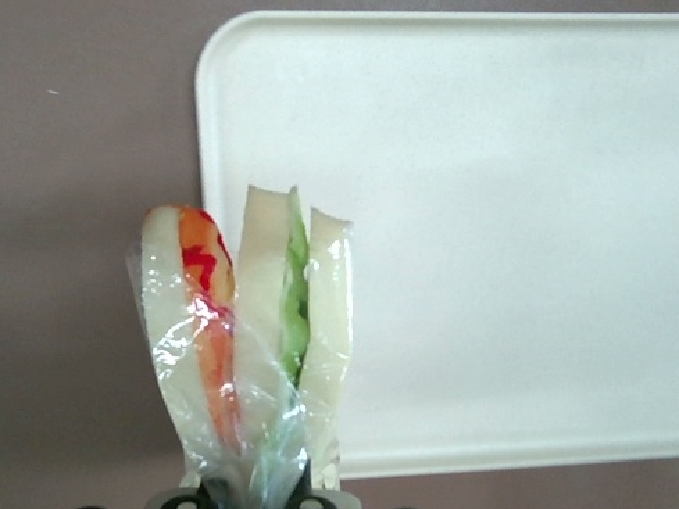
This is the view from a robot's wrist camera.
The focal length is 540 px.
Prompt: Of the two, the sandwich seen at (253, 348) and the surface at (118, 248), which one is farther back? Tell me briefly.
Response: The surface at (118, 248) is more distant.

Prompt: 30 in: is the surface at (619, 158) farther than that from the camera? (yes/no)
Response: No

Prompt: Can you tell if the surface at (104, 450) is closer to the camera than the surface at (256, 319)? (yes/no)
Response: No

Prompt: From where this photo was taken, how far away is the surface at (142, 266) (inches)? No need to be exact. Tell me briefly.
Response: It's 5 in away.

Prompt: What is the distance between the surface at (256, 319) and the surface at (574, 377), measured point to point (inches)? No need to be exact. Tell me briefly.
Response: About 11 in.

